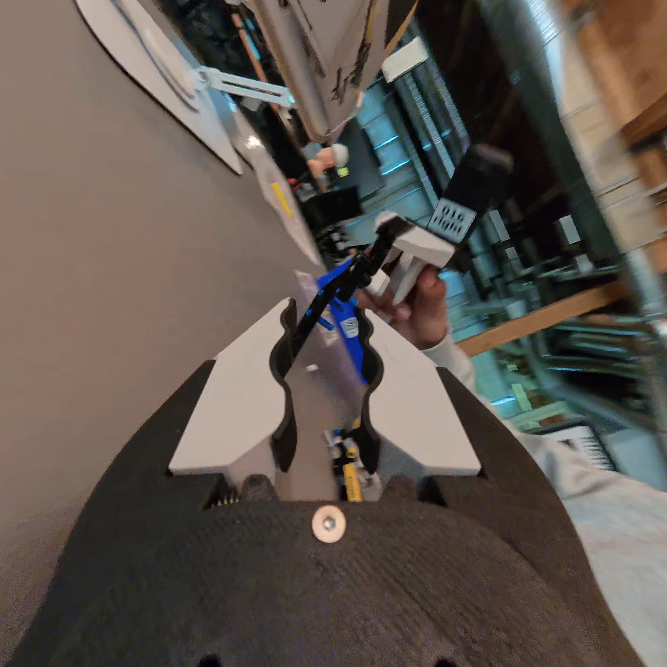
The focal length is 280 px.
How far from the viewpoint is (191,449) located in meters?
0.067

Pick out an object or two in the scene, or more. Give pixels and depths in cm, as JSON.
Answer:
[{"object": "black lego beam", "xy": [317, 314], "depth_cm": 15.3}]

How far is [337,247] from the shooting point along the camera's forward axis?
4312mm

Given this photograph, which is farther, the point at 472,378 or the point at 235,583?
the point at 472,378

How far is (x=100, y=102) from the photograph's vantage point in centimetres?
18.9

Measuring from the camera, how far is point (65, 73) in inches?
6.64

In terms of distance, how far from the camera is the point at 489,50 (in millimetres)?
3437

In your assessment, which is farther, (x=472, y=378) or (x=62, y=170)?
(x=472, y=378)

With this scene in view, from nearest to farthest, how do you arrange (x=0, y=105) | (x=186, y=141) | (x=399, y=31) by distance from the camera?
1. (x=0, y=105)
2. (x=186, y=141)
3. (x=399, y=31)

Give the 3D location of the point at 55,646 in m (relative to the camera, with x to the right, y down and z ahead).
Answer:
(-0.040, 0.045, 0.040)

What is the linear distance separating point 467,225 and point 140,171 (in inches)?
11.10

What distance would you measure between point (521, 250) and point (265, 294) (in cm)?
507.8

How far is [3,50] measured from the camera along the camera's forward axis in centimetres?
13.7

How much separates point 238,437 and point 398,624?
1.85 inches

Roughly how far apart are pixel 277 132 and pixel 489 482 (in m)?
2.797

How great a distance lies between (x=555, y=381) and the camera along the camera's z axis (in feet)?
13.297

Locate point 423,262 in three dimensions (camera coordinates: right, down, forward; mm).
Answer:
(67, -53, 209)

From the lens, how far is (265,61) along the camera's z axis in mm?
2004
